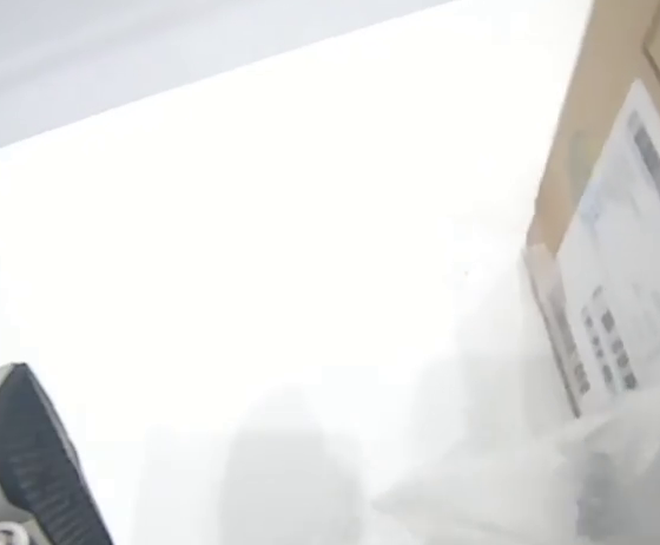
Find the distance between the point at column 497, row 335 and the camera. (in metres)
0.196 m
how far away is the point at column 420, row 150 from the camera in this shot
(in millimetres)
235 mm
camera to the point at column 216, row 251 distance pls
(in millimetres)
227 mm
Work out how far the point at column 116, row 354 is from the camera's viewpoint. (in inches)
8.4 in
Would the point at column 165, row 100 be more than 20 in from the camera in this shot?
no
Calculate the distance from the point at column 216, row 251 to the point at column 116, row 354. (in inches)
2.2 in
